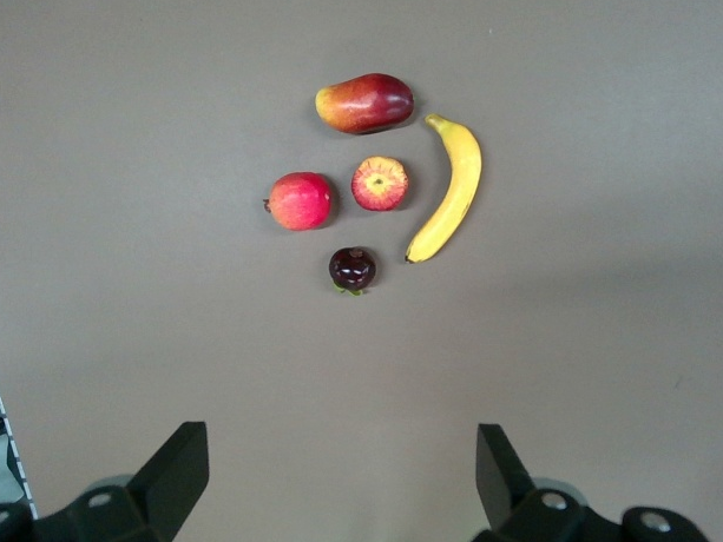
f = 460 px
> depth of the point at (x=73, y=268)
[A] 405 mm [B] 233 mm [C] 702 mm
[C] 702 mm
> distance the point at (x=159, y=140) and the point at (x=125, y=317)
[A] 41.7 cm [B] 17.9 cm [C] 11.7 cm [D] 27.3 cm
[D] 27.3 cm
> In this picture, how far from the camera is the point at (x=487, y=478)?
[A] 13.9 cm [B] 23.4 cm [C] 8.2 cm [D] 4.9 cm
[A] 13.9 cm
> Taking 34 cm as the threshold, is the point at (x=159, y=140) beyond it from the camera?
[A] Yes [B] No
[A] Yes
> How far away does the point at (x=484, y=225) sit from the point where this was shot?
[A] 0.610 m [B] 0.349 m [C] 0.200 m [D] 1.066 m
[A] 0.610 m
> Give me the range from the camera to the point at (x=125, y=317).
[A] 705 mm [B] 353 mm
[A] 705 mm
